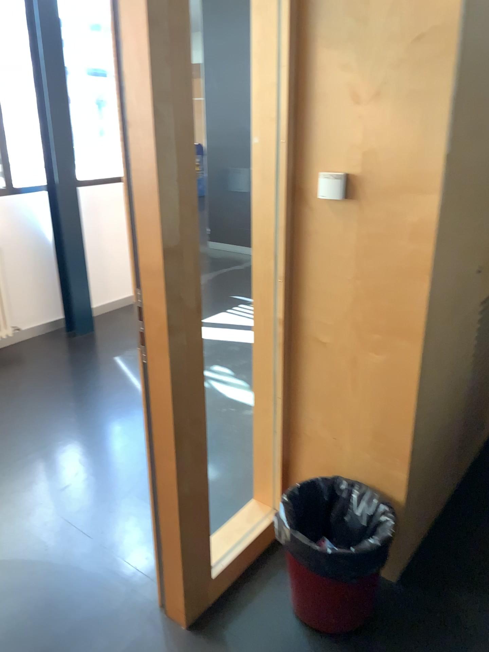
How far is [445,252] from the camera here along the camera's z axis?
5.64ft

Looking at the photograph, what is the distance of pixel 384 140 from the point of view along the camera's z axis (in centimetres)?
153

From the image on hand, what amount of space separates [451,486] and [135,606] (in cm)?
141

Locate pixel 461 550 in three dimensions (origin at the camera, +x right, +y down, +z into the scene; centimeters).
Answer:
(83, 88, 208)

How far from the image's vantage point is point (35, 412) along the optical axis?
3.08 m

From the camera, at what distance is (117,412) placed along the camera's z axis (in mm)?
3062

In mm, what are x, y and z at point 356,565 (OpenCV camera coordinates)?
(356, 776, 1708)

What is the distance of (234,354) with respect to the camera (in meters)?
2.05

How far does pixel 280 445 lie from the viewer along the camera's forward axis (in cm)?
208

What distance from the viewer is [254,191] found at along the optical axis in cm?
182

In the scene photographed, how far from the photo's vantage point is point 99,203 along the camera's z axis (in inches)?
179

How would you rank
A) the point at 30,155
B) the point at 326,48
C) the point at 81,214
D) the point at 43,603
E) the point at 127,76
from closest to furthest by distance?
1. the point at 127,76
2. the point at 326,48
3. the point at 43,603
4. the point at 30,155
5. the point at 81,214

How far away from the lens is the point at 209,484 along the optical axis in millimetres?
2240

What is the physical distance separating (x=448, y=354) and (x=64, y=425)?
6.70 feet

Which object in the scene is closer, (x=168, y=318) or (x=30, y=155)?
(x=168, y=318)

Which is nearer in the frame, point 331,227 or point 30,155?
point 331,227

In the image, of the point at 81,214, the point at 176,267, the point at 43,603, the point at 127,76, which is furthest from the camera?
the point at 81,214

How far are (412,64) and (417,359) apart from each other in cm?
84

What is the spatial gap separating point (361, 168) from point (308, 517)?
121 cm

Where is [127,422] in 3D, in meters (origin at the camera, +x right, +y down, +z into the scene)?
(-0.63, 0.57, 2.96)

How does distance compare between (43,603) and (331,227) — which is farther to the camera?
(43,603)

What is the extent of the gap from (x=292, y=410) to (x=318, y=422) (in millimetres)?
105

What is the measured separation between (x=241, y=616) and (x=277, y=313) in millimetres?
1024
